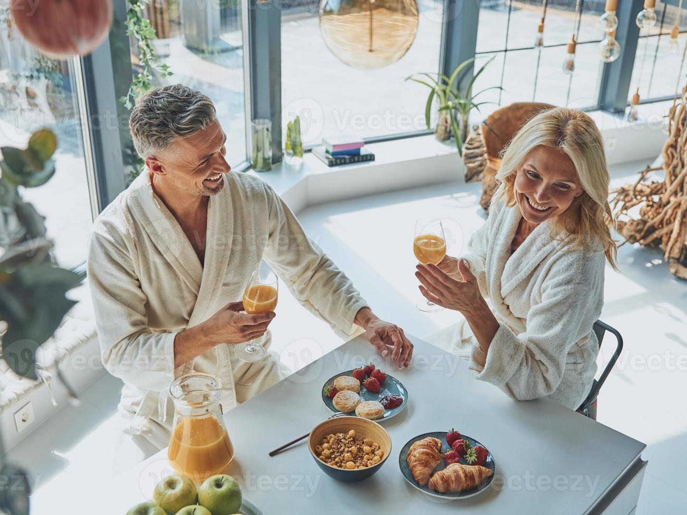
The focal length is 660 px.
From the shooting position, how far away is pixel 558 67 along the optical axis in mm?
5720

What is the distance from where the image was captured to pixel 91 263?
169cm

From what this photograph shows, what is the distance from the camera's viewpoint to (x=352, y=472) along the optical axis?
1.32 meters

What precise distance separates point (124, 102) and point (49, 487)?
1.55 m

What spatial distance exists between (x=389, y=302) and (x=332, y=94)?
2.03 metres

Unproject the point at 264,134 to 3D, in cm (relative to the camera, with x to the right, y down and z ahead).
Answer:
(-51, -79, 427)

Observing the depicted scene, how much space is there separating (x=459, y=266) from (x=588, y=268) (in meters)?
0.37

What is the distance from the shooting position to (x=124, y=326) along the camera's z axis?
1.66m

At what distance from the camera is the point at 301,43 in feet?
15.4

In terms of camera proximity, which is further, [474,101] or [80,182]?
[474,101]

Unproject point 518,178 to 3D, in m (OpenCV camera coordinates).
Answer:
(0.50, -0.22, 1.89)

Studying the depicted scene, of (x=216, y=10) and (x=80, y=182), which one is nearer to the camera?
(x=80, y=182)

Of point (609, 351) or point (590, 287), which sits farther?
point (609, 351)

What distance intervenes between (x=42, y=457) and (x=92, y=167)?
1.20 metres

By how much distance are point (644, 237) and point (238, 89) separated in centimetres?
272

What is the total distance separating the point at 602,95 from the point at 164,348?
535cm

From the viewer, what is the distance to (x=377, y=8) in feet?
4.24

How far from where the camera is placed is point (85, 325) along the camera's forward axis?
6.78 feet

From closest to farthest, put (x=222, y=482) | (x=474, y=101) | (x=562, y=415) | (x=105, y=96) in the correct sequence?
(x=222, y=482) → (x=562, y=415) → (x=105, y=96) → (x=474, y=101)

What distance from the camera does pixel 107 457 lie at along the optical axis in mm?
2373

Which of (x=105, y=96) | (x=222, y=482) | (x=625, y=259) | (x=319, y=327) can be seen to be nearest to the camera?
(x=222, y=482)

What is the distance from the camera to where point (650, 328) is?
341cm

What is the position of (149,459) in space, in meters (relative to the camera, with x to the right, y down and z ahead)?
(-0.41, 0.43, 1.40)
